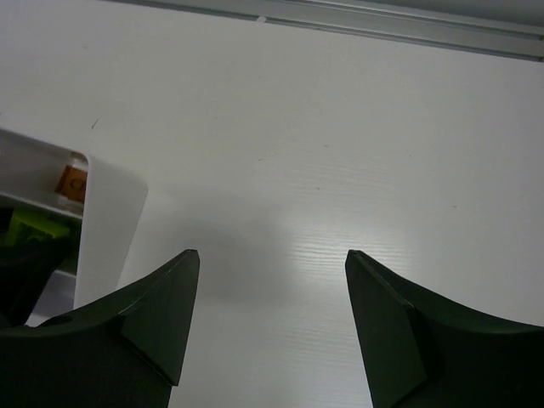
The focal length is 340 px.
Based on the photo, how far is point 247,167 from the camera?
380 mm

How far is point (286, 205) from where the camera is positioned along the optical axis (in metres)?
0.378

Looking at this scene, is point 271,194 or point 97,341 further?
point 271,194

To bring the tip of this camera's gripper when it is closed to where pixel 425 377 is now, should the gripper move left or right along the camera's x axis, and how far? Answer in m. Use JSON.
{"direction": "right", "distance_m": 0.035}

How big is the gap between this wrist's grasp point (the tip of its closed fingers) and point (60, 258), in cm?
21.9

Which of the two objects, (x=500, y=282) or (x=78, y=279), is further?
(x=500, y=282)

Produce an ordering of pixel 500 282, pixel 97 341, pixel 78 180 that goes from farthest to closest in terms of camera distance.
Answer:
pixel 500 282
pixel 78 180
pixel 97 341

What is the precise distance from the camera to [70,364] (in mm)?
57

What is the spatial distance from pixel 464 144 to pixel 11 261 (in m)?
0.449

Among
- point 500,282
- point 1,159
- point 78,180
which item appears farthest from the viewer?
point 500,282

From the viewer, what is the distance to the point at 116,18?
39.1 cm

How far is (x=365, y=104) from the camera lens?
1.290 ft

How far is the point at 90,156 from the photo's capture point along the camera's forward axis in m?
0.243

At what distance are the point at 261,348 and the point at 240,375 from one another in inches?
1.41

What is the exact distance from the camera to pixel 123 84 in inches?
15.11

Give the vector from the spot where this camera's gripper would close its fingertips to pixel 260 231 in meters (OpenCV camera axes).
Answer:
(-0.017, 0.005, 0.225)

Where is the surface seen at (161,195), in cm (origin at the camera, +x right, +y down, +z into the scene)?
(-13.0, -1.5, 37.3)

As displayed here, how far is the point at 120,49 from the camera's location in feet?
1.272

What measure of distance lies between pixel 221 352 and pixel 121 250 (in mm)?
152

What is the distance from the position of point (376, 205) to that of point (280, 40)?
8.89 inches

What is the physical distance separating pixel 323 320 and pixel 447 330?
0.321 metres

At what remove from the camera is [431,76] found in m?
0.400

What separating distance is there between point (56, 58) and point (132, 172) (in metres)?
0.164

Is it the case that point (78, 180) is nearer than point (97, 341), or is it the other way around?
point (97, 341)

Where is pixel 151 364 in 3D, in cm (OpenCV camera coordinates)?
(-3.5, 4.3, 9.2)

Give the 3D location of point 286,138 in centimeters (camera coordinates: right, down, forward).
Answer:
(1.0, -8.0, 38.5)

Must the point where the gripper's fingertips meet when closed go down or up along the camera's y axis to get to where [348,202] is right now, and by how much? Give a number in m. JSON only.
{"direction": "up", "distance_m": 0.028}
